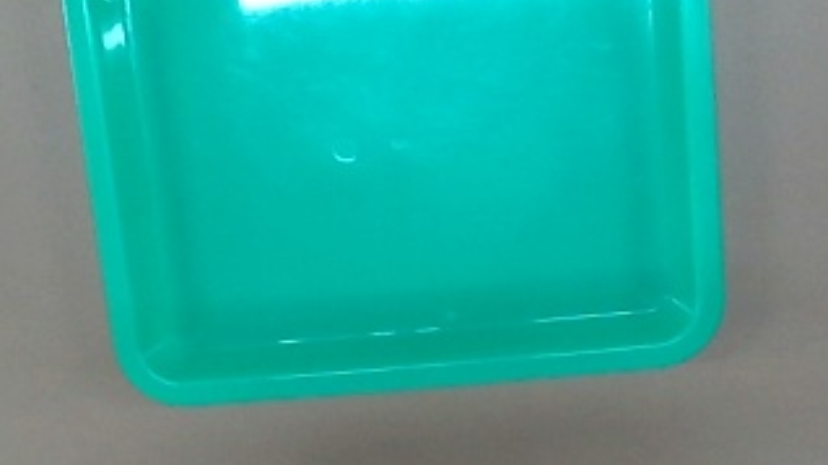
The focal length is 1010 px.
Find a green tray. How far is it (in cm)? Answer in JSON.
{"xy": [393, 133], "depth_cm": 55.8}
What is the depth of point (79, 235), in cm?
58.1
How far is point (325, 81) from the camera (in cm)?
55.5
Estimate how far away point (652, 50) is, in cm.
54.3
